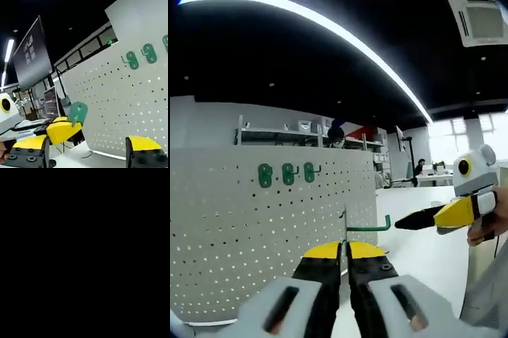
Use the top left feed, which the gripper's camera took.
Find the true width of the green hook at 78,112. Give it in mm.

25

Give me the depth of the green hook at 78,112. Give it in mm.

186

